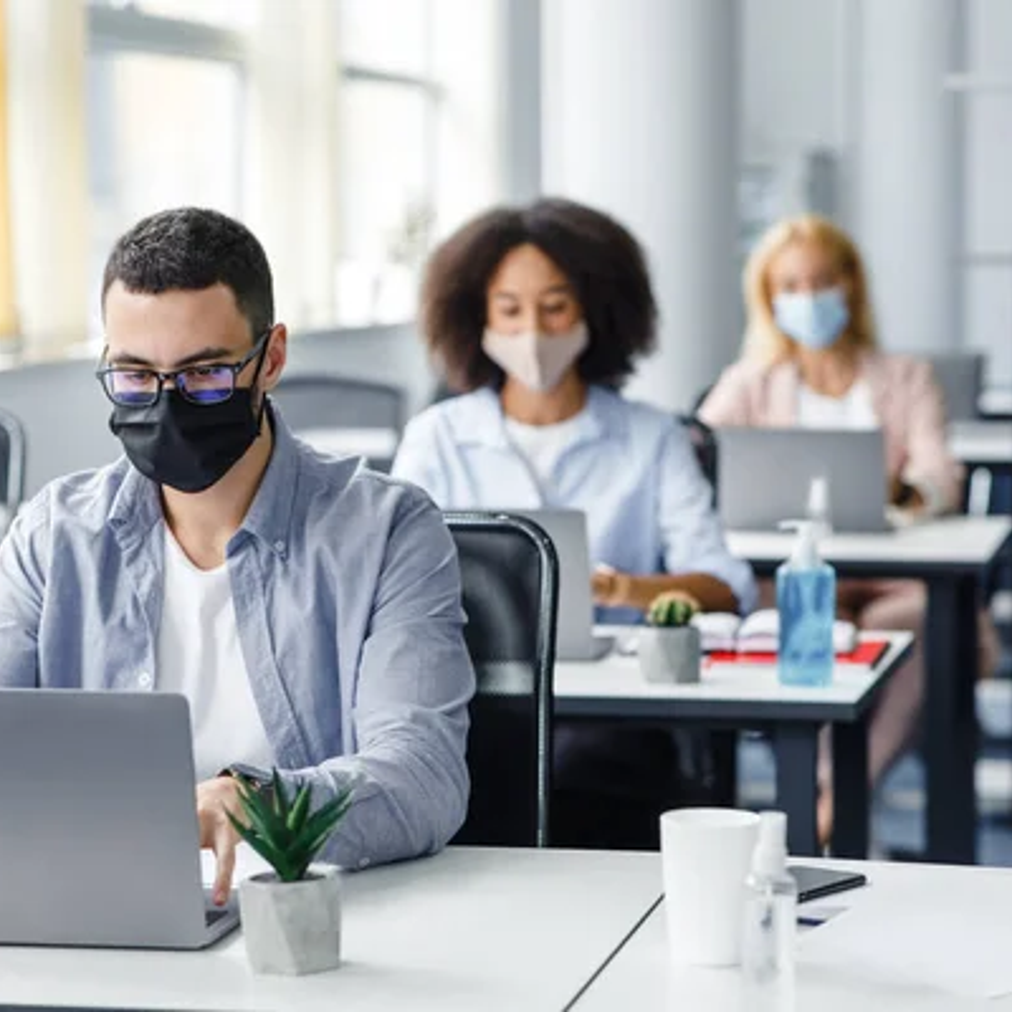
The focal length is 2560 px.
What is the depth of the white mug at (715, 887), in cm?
184.1
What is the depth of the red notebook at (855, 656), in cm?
339.1
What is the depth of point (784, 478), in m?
4.734
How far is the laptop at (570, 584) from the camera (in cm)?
337.5
